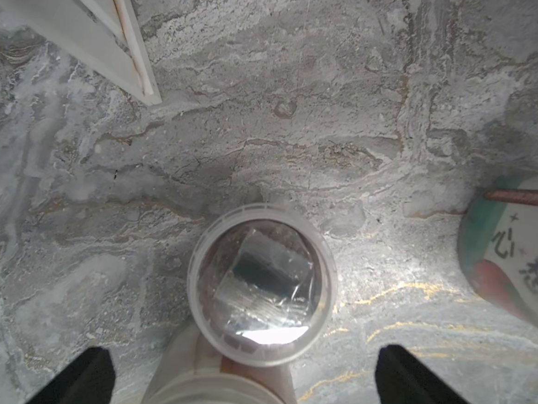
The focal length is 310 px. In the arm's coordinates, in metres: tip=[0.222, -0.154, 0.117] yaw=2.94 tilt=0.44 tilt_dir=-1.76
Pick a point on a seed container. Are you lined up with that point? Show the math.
Seed container: at (261, 285)
Going straight down, the gripper lands at: (246, 302)
Gap right in the image: about 0.007 m
Gap up in the image: about 0.007 m
Image right, in the arm's axes = (cos(yaw), sin(yaw)) = (cos(2.94), sin(2.94)) = (-0.980, 0.200)
Image up, in the arm's axes = (-sin(yaw), cos(yaw)) = (-0.200, -0.980)
Move = gap right * image right + gap up * image up = 0.007 * (-0.980, 0.200) + 0.007 * (-0.200, -0.980) = (-0.008, -0.005) m
Target = tip + move = (0.222, -0.154) + (-0.008, -0.005) = (0.214, -0.159) m
Length of the move = sqrt((-0.008)^2 + (-0.005)^2) = 0.009 m
Lined up (within 0.02 m)? 0.009 < 0.02, so yes
